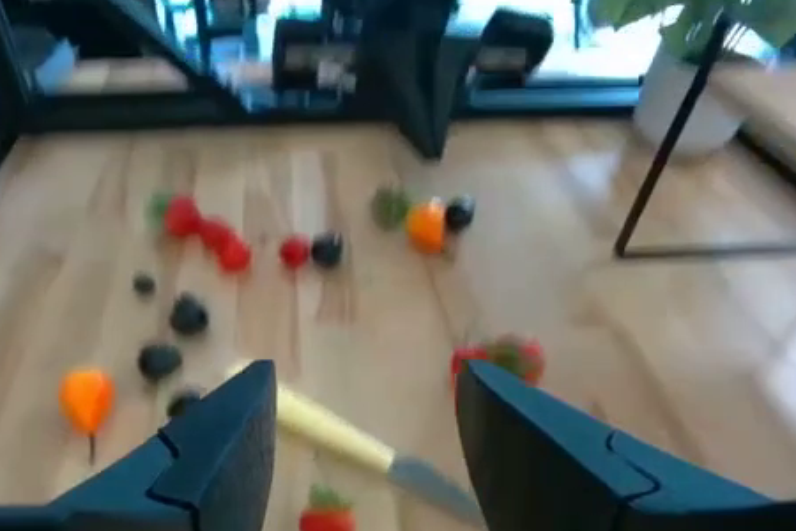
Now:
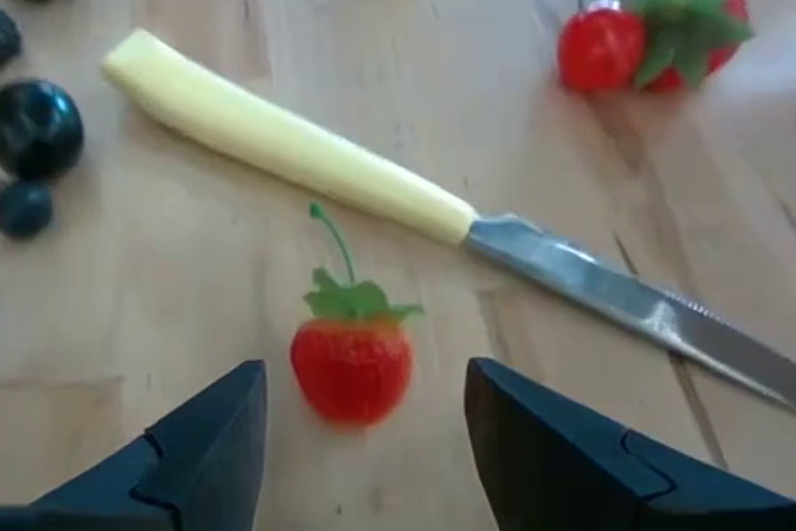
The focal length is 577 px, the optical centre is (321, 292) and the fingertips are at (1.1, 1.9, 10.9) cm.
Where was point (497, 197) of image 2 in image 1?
[409, 448]
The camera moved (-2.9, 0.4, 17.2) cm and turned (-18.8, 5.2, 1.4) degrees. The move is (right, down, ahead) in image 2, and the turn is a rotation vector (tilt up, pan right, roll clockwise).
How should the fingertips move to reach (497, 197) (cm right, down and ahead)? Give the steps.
In image 1: (409, 448)
Lens distortion: small
Without the rotation = (409, 448) rotated by (18.8, -5.2, -1.4) degrees = (355, 253)
Disparity in x = 355 - 497 = -142 px
Pixels from centre = 355 - 321 = 34 px
Depth = (focal length × move right - pixels from centre × move ahead) / disparity = (577 × (-2.9) - 34 × 17.2) / (-142) = (-1673.3 - 584.8) / (-142) = -2258.1 / (-142) = 15.9 cm
Right of the camera = (x - centre x) × depth / focal length = (497 - 321) × 15.9 / 577 = 4.8 cm
Down from the camera = (y - centre y) × depth / focal length = (197 - 292) × 15.9 / 577 = -2.6 cm
From the fingertips = (right, down, depth) - fingertips = (4.8, -2.6, 15.9) - (1.1, 1.9, 10.9) = (3.7, -4.5, 5.0) cm
Between the fingers? no
